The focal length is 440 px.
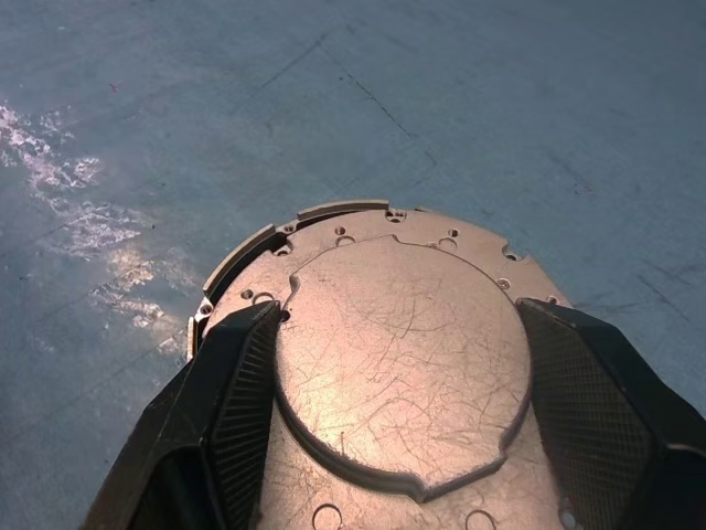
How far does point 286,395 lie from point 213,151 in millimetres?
142

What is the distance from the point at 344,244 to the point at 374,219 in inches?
0.51

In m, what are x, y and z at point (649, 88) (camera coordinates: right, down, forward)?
(0.167, -0.099, 0.239)

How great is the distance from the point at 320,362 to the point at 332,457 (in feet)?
0.063

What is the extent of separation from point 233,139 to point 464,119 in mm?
114

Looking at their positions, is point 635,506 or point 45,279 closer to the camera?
point 635,506

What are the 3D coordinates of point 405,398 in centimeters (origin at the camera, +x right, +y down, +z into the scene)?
(1.1, 2.6, 8.7)

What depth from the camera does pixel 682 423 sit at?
61 millimetres

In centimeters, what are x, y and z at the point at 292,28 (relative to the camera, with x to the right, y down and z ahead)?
(-3.3, -14.2, 25.7)

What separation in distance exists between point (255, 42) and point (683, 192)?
0.233 meters

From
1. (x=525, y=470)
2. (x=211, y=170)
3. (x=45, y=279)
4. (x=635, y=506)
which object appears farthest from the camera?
(x=211, y=170)

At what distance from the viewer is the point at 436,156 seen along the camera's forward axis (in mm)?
201

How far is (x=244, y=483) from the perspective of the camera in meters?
0.073

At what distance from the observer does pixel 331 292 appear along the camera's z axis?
0.104 metres

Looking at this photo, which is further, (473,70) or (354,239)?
(473,70)

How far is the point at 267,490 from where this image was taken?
81 mm

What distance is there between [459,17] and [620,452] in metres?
0.279

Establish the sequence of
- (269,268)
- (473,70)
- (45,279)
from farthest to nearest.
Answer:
(473,70) → (45,279) → (269,268)

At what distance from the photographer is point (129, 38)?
0.246 meters

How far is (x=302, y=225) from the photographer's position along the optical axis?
0.441ft

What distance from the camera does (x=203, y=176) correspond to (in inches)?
7.41

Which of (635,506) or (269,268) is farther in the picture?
(269,268)

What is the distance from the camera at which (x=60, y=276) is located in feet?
0.517
